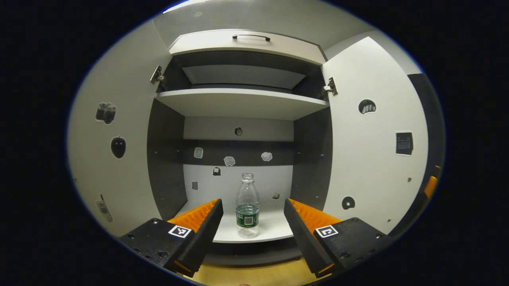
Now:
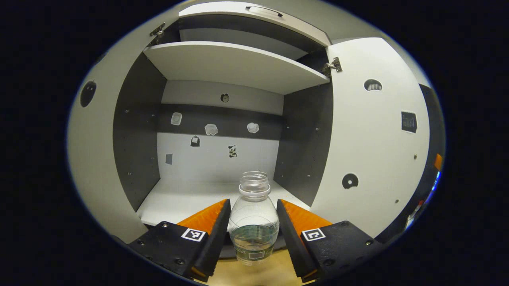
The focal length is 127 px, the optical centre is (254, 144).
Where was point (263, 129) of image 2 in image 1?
[276, 157]
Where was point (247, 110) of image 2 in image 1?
[260, 140]
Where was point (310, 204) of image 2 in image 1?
hidden
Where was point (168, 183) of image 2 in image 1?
[194, 205]
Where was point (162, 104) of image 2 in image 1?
[184, 139]
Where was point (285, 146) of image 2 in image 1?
[298, 171]
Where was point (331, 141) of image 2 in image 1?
[332, 166]
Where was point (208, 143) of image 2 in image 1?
[227, 172]
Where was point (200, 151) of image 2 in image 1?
[221, 179]
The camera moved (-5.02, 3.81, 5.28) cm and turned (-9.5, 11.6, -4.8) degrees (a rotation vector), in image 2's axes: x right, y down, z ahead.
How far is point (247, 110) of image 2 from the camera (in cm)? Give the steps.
Same point in image 1: (260, 140)
Lens distortion: too large to triangulate
Depth ≈ 45.4 cm
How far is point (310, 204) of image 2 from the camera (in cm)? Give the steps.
Same point in image 1: hidden, so can't triangulate
Depth ≈ 31.3 cm
